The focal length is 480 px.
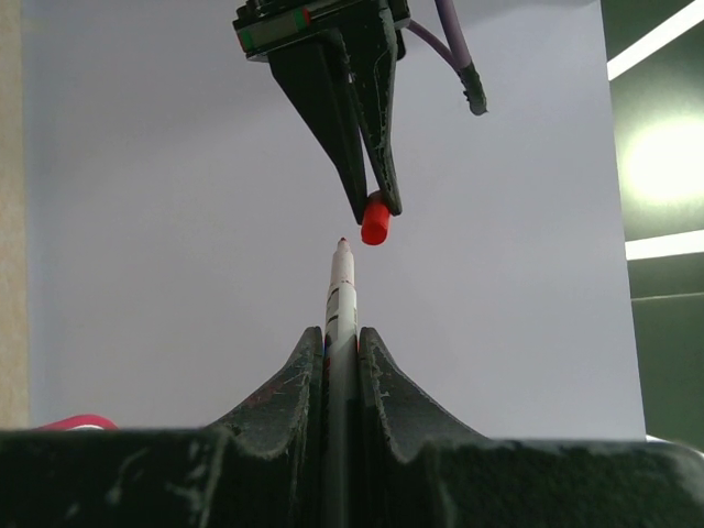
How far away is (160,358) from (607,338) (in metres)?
0.704

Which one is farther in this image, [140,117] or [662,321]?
[662,321]

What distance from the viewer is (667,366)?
3.270 feet

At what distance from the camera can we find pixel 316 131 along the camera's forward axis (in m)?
0.202

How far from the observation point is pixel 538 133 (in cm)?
78.4

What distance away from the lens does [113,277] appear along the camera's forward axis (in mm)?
685

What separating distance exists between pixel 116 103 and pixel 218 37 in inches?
7.28

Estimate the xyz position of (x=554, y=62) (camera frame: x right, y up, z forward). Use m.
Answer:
(0.344, 0.342, 0.798)

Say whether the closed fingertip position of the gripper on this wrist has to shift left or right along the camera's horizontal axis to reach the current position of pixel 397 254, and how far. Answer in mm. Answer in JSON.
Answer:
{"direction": "right", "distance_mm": 73}

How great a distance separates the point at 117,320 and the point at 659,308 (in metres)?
1.073

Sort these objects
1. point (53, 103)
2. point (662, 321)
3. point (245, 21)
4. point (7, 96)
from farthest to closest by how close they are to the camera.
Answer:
point (662, 321) > point (53, 103) > point (7, 96) > point (245, 21)

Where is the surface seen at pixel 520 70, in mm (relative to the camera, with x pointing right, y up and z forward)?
(282, 323, 789)

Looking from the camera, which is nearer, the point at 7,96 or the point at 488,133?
the point at 7,96

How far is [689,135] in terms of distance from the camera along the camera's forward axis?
1291mm

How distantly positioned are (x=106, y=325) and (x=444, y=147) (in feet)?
1.886

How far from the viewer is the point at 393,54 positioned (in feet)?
0.617

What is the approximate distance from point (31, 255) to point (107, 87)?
0.268 metres

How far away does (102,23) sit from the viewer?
0.715 meters

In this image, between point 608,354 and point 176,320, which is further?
point 608,354

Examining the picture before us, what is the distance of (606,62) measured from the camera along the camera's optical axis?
2.670 feet

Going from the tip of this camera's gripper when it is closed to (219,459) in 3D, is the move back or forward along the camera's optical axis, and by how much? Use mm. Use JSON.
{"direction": "back", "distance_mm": 117}

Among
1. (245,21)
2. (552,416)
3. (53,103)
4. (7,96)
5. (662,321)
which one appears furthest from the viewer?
(662,321)

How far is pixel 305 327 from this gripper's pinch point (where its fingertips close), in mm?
576

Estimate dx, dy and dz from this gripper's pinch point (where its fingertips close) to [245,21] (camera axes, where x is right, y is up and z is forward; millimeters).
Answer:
(-40, 119, 41)

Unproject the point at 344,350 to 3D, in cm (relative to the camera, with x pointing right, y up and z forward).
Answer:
(-0.2, -2.0, 11.3)

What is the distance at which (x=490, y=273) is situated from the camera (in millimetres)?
755

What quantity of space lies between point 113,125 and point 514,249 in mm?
642
